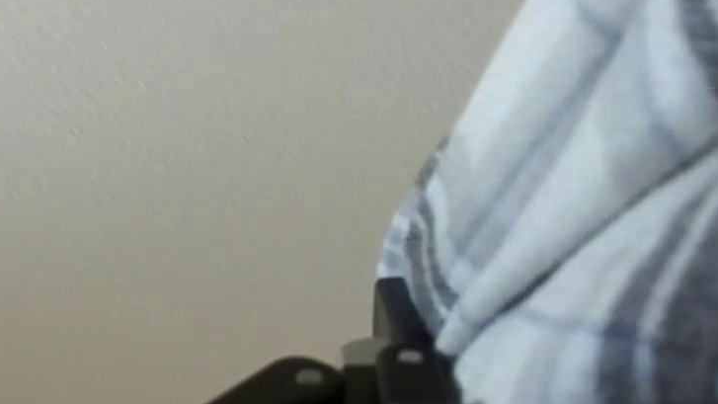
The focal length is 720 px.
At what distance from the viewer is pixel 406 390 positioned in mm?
115

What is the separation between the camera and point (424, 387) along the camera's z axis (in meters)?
0.117

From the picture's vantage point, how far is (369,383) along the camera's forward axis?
0.124 metres

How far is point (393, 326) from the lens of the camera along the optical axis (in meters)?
0.145
